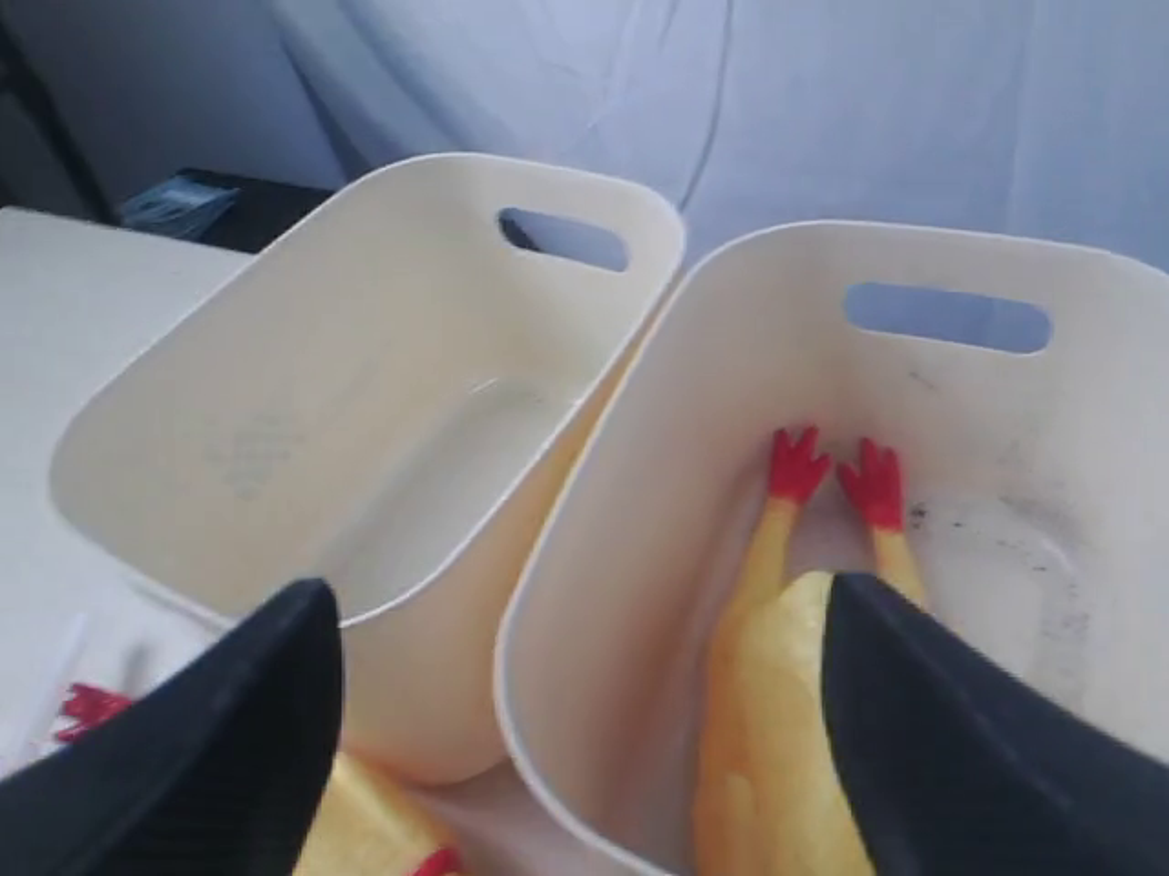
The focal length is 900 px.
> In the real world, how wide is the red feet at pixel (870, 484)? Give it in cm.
about 2.5 cm
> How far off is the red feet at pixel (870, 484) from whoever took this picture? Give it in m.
about 0.395 m
